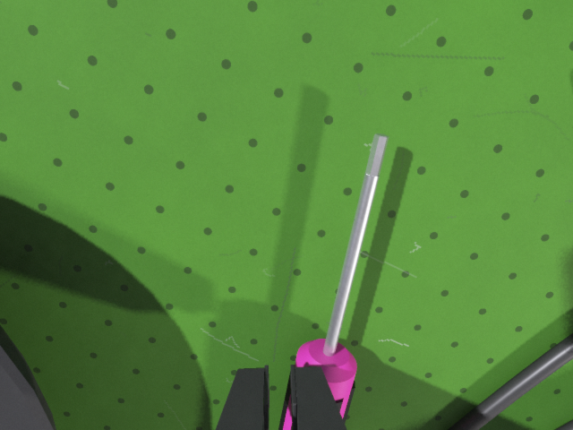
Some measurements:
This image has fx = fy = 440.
> Measure point (302, 198) to the screwdriver seen at (328, 350), straight line.
Options: 27.4 cm | 15.1 cm | 4.6 cm | 8.3 cm
4.6 cm
> So is point (302, 198) further from the camera than 6.7 cm, would you say?
Options: Yes | No
Yes
> So how far away from us is the screwdriver seen at (328, 350) in this picture?
Options: 13.1 cm | 25.3 cm
13.1 cm
> Give me the depth of point (123, 377).
Options: 2.3 cm | 8.0 cm | 14.9 cm | 4.3 cm
14.9 cm
